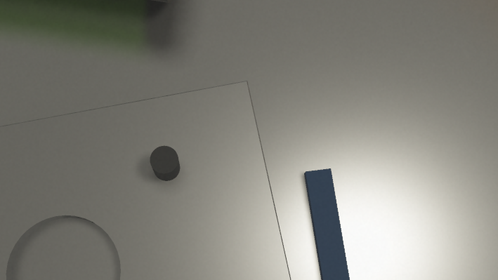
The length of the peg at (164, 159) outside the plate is 0.7 in.
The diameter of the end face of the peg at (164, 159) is 0.5 in.
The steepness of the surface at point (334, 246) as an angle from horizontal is 0°.
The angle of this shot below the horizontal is 75°.
